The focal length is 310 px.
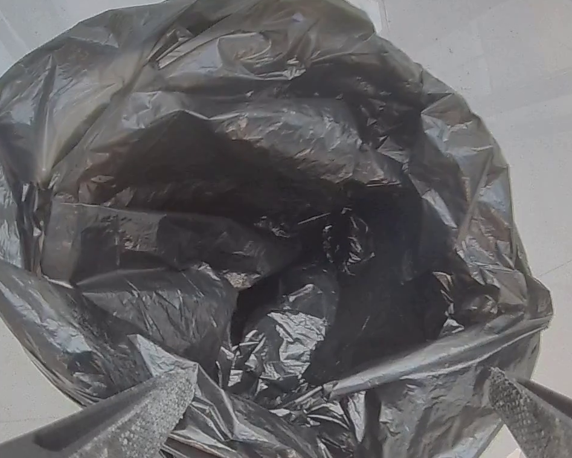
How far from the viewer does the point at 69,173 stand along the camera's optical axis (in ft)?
0.32

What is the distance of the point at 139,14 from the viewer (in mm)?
104

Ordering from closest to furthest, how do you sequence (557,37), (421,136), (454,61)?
(421,136)
(454,61)
(557,37)

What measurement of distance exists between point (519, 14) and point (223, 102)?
0.89 metres

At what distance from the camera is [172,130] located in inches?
4.15

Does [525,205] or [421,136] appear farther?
[525,205]

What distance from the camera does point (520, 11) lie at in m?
0.56

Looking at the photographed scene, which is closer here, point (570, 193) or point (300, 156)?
point (300, 156)

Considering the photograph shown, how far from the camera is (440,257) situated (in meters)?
0.15

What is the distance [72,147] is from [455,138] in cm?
15.6

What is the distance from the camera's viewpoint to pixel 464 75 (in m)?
0.49

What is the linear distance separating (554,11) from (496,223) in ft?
3.51

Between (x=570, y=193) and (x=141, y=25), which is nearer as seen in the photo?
(x=141, y=25)

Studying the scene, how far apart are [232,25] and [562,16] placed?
119.3cm

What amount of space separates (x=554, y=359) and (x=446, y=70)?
2.321 ft

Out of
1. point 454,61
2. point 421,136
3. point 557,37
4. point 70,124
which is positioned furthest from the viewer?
point 557,37

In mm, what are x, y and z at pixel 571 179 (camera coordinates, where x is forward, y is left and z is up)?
(602, -719, 128)

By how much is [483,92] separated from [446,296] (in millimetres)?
548

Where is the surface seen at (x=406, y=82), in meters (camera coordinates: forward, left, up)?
(0.123, -0.051, 0.064)

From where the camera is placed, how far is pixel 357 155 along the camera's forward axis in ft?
0.41

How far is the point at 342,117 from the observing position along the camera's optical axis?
12.1 centimetres

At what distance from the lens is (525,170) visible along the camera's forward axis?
541 millimetres

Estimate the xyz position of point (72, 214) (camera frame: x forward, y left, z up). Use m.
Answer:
(0.102, 0.076, 0.005)
